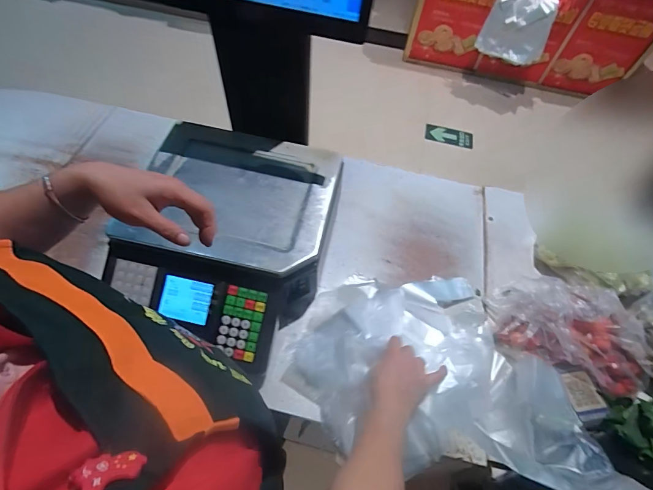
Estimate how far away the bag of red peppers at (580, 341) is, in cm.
67.2
